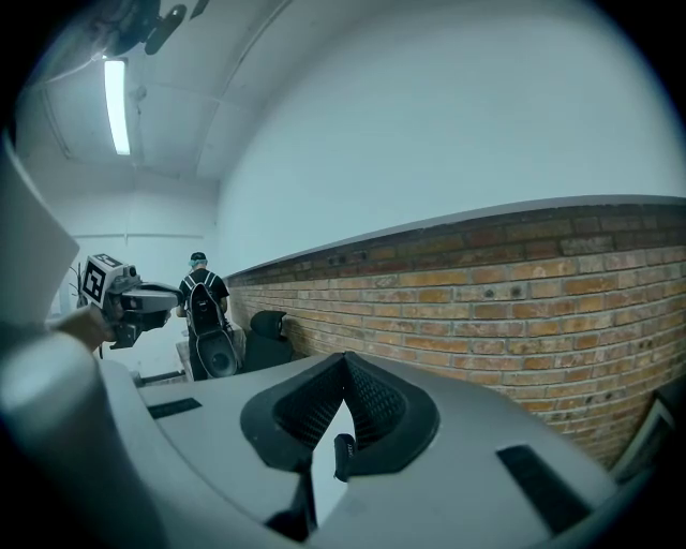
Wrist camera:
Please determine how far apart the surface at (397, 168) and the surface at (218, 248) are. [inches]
Looks like 107.4 inches.
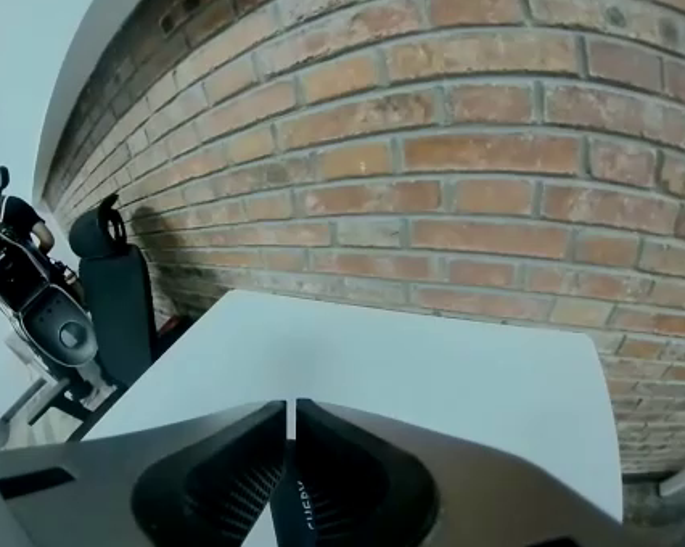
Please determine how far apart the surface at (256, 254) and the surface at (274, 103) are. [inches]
Looks like 12.5 inches.
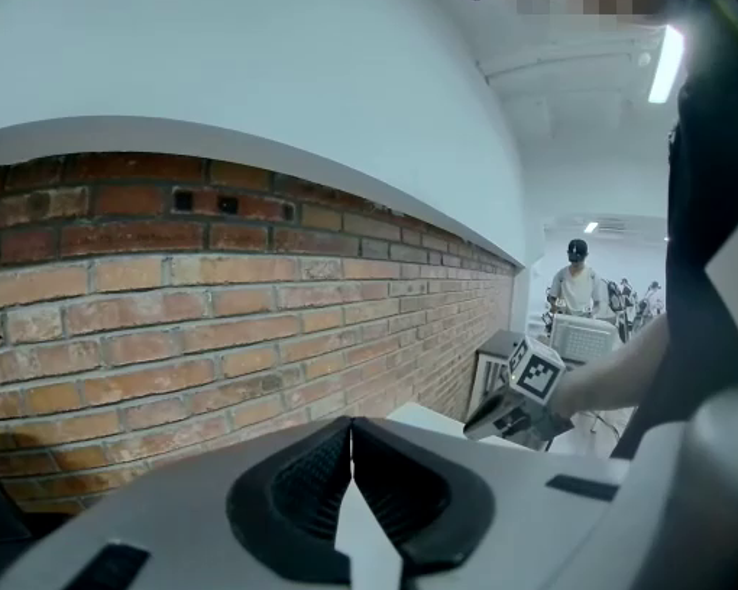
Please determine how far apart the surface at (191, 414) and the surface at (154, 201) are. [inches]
Looks like 14.7 inches.
